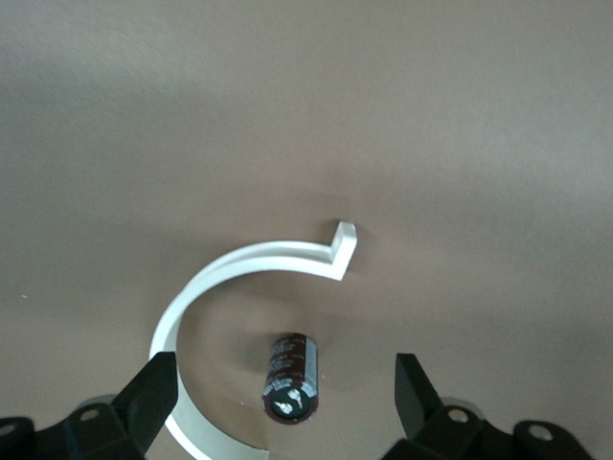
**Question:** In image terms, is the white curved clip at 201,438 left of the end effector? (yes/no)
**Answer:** yes

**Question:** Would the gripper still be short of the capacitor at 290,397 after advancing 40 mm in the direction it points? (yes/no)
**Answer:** no

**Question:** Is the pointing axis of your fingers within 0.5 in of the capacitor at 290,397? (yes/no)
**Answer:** no

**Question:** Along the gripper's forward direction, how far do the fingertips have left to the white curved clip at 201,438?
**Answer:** Around 6.5 cm forward.

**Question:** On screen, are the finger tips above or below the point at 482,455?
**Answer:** The finger tips appear above the point at 482,455 in the camera image.

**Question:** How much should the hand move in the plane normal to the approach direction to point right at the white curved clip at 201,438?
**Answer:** Move the gripper 5.9 cm left and 7.4 cm down.

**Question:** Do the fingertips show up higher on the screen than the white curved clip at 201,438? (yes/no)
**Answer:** Yes.

